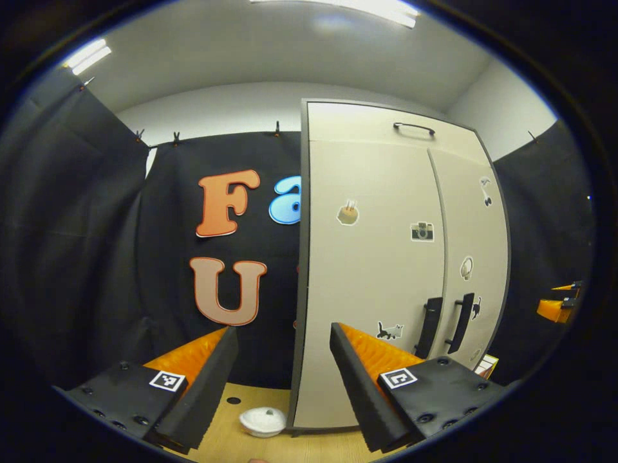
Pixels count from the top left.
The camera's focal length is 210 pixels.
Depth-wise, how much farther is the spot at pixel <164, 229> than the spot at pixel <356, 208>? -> ~39.8 cm
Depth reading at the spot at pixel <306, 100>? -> ~46.3 cm
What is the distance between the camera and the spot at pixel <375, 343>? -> ~10.8 cm
